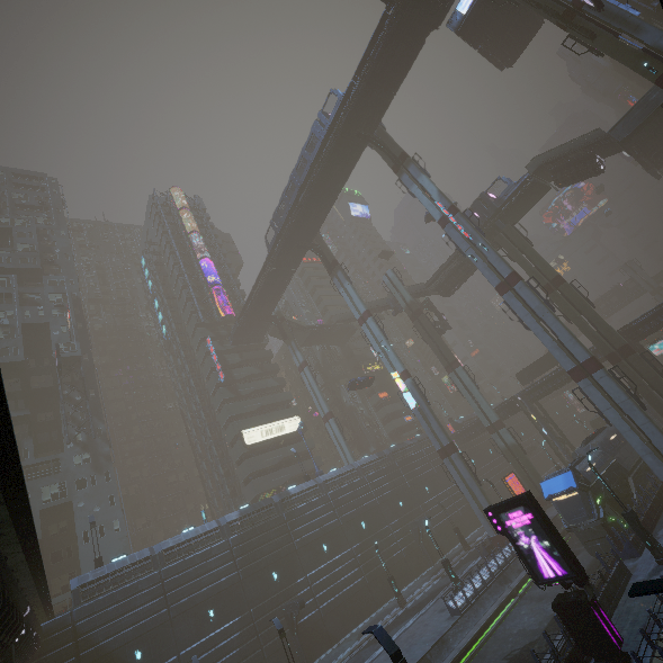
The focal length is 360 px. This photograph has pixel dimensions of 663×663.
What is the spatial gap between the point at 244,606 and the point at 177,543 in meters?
8.01

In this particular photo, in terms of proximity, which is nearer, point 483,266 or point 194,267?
point 483,266

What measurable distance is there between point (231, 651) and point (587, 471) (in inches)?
1201

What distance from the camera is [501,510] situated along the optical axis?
1562 cm

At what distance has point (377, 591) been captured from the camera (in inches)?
1452

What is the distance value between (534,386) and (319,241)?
34.7m

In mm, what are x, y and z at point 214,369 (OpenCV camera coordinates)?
(-19311, 6370, 58912)

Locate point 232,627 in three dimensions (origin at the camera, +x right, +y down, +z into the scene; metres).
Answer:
(-8.22, 24.54, 29.19)

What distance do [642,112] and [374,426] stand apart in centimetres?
5345

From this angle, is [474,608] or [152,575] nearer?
[474,608]

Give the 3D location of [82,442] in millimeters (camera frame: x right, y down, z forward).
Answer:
(-31403, 14105, 44688)

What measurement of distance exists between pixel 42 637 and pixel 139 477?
46787 mm

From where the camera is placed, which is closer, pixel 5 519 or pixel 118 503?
pixel 5 519

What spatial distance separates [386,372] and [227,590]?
5123cm

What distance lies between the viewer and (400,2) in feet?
103

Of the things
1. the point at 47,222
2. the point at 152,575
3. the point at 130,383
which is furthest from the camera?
the point at 130,383

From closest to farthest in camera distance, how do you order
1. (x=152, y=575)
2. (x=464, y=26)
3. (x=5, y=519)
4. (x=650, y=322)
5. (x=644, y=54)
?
(x=5, y=519) → (x=644, y=54) → (x=152, y=575) → (x=464, y=26) → (x=650, y=322)

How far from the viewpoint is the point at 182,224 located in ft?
253

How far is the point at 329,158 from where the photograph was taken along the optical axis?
4039 centimetres

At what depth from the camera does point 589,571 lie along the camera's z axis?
2345cm

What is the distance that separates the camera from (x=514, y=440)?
4299 centimetres

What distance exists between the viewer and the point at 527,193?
4187 centimetres

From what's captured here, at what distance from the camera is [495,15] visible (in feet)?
118
